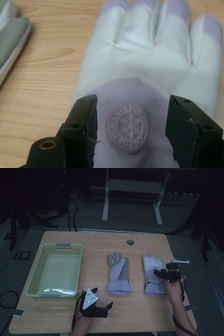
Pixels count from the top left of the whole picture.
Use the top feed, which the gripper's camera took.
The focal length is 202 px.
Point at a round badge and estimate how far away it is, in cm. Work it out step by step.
Pixel: (128, 127)
Opposite edges: (106, 128), (147, 128)
Span in pixels = 147 - 106 = 41 px
Real span ≈ 2.1 cm
Distance from the camera = focal length * real span / span in pixels = 202 * 2.1 / 41 = 10.3 cm
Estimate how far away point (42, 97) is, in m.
0.192
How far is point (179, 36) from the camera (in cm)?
13.9
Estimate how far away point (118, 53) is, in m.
0.141
